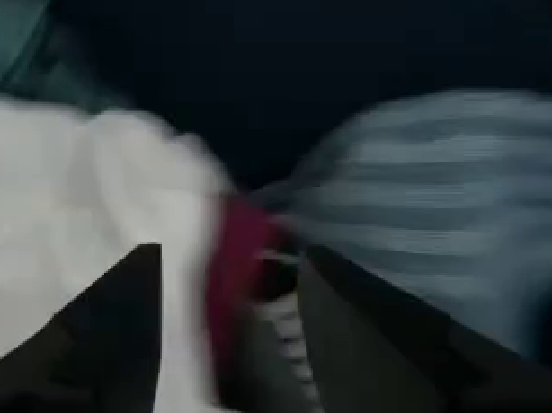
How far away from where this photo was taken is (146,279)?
0.287 feet

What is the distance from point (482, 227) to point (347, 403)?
0.446 ft

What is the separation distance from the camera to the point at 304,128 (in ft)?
0.802

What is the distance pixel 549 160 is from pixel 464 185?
0.028 m

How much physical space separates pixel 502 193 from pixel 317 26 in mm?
85

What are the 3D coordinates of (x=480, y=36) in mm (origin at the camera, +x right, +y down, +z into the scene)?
(65, -55, 196)

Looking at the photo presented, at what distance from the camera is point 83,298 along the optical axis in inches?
3.11

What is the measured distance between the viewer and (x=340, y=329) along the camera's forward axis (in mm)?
89

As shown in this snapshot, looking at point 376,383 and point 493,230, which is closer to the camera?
point 376,383

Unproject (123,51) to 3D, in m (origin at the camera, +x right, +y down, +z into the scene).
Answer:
(-0.068, -0.069, 0.249)

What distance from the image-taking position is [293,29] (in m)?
0.214

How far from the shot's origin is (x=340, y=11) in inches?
8.19

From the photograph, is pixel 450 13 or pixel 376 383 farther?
pixel 450 13

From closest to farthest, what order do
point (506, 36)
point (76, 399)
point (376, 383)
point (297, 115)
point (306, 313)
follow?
1. point (76, 399)
2. point (376, 383)
3. point (306, 313)
4. point (506, 36)
5. point (297, 115)

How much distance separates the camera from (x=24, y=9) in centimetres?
24.5

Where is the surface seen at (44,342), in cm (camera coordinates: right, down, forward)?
(-2.7, 1.6, 6.6)

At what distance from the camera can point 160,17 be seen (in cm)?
22.9

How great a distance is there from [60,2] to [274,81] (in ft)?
0.332

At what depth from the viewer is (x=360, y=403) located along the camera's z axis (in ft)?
0.275

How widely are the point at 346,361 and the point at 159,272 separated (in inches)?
1.23

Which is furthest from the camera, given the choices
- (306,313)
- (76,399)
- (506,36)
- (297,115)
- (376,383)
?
(297,115)

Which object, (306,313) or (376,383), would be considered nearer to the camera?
(376,383)

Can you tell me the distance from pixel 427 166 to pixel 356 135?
0.085ft
